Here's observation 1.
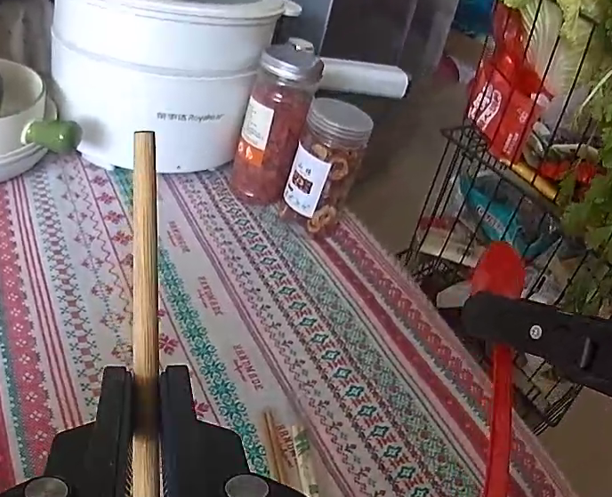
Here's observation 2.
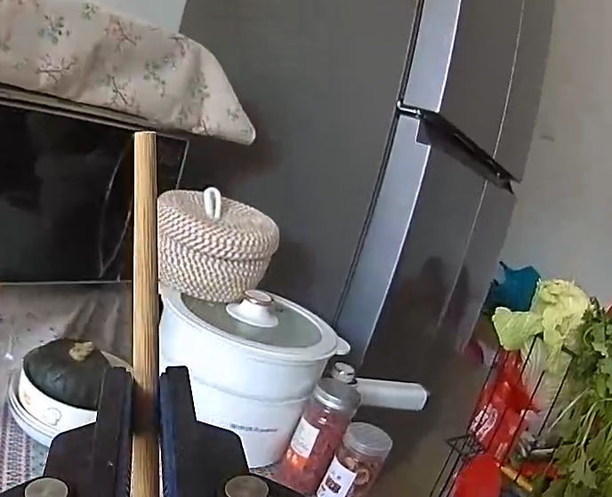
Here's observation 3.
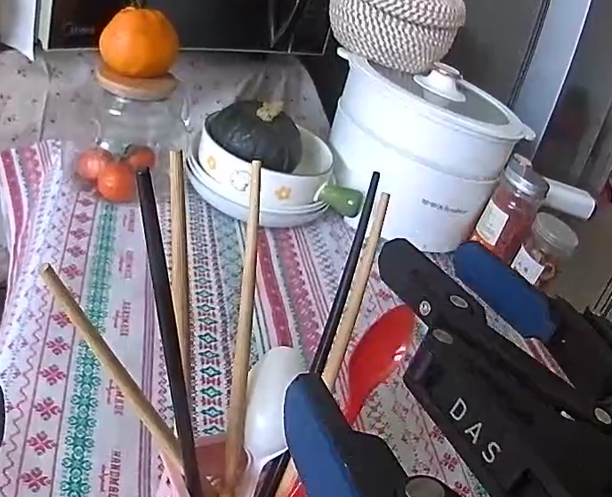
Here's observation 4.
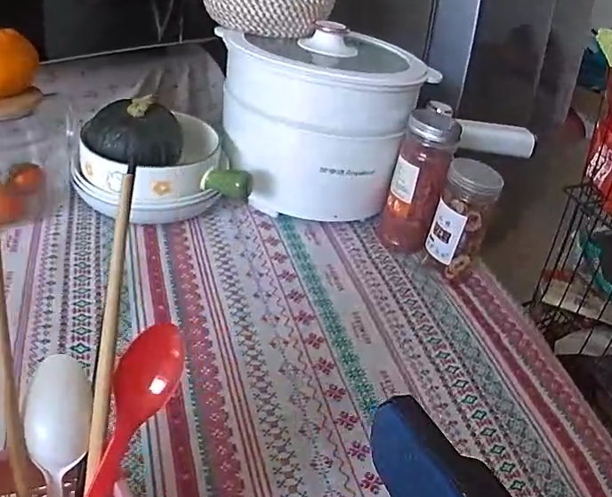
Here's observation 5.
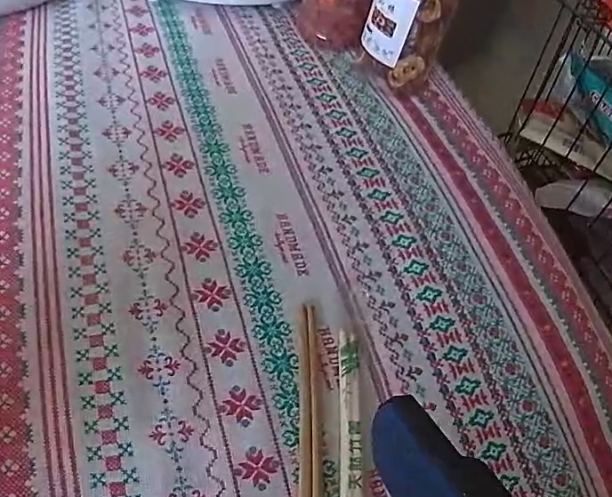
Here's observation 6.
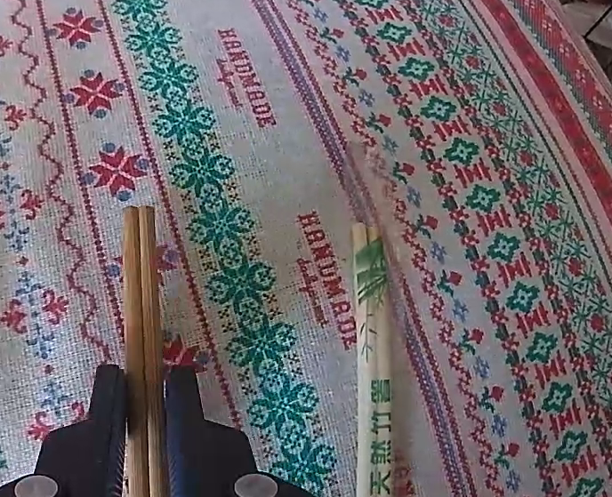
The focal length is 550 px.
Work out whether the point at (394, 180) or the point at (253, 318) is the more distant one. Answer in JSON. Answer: {"value": "point at (394, 180)"}
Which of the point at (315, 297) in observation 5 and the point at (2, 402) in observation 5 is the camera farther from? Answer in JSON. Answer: {"value": "point at (315, 297) in observation 5"}
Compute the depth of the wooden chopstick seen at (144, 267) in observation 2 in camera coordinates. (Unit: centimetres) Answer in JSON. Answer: {"value_cm": 13.8}
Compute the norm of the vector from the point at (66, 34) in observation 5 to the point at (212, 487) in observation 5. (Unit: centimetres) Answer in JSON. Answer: {"value_cm": 32.6}
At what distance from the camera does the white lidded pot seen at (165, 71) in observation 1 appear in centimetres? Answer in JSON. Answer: {"value_cm": 44.4}
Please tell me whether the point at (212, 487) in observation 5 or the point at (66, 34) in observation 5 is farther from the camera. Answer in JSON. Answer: {"value": "point at (66, 34) in observation 5"}
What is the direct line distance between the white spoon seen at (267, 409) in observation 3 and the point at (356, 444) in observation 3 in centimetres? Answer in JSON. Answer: {"value_cm": 15.5}
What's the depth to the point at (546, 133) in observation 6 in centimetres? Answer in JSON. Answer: {"value_cm": 21.0}
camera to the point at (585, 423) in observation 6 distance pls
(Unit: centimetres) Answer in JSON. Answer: {"value_cm": 17.0}
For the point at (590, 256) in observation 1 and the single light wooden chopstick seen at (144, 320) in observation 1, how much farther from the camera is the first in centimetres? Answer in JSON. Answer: {"value_cm": 32.0}
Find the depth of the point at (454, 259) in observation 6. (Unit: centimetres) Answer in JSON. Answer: {"value_cm": 17.3}
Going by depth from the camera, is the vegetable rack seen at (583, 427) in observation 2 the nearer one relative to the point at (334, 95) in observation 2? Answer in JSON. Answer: {"value": true}
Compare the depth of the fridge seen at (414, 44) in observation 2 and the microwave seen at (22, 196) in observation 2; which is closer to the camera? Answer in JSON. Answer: {"value": "microwave"}
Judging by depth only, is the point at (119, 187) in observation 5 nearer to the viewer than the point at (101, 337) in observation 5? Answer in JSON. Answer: {"value": false}
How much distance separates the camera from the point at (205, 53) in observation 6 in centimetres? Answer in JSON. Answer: {"value_cm": 17.0}
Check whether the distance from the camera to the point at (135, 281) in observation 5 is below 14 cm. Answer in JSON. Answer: {"value": false}
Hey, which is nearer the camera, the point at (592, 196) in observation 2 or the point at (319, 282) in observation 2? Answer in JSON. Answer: {"value": "point at (319, 282) in observation 2"}
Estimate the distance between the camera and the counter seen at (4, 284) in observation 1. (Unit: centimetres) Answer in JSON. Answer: {"value_cm": 35.7}
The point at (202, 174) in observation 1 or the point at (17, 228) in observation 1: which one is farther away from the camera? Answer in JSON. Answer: {"value": "point at (202, 174) in observation 1"}
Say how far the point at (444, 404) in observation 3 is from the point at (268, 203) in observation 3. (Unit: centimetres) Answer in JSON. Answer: {"value_cm": 42.9}
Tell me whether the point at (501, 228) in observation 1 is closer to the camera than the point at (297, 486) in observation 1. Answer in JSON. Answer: {"value": false}
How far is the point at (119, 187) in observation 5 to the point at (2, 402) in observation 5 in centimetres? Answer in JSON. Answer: {"value_cm": 13.4}
